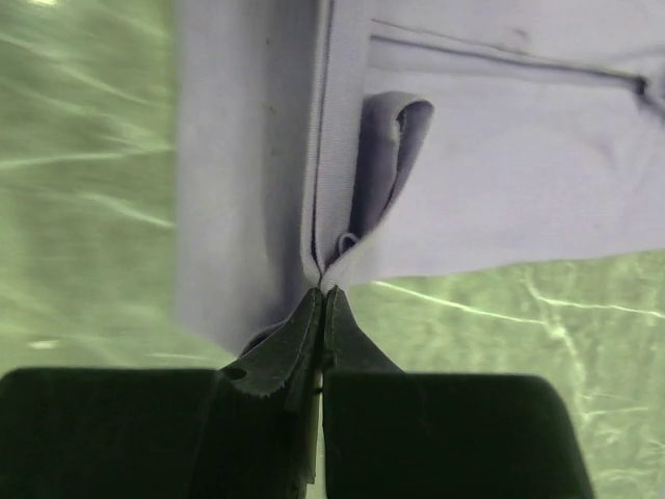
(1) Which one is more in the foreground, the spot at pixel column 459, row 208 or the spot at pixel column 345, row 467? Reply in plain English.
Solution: That would be the spot at pixel column 345, row 467.
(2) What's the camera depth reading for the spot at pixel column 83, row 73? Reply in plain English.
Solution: That's 171 millimetres.
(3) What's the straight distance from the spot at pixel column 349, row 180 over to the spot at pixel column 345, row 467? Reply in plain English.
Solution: Straight line: 117 millimetres.
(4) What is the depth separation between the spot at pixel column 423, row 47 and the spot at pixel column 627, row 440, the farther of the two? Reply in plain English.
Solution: The spot at pixel column 627, row 440 is 243 millimetres farther back.
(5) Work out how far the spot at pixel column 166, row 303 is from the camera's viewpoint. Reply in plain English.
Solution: Approximately 220 millimetres.
